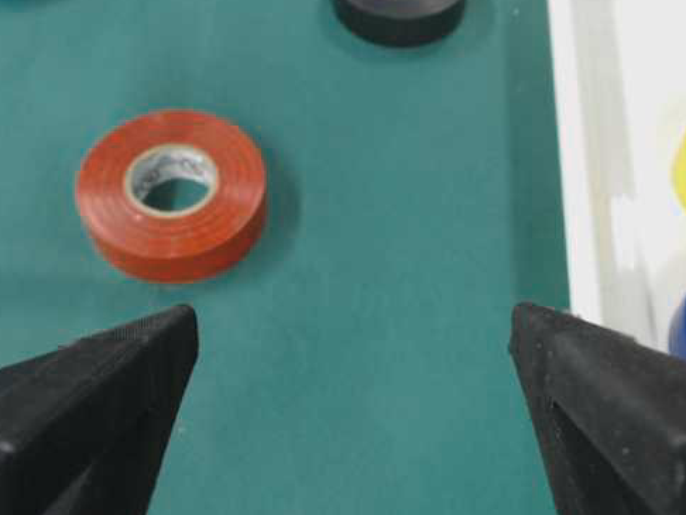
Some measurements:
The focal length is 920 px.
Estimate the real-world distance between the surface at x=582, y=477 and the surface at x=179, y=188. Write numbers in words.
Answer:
Twenty-eight centimetres.
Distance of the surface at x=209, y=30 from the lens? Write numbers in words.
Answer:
Forty-three centimetres.
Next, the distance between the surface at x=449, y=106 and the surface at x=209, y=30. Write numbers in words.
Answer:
Twelve centimetres.
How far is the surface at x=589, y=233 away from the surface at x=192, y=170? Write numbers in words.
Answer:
Sixteen centimetres.
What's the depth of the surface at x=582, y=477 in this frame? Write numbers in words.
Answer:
Twelve centimetres.
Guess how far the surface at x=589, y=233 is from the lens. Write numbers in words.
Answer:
Thirty-two centimetres.
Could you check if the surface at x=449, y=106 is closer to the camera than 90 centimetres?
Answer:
Yep.
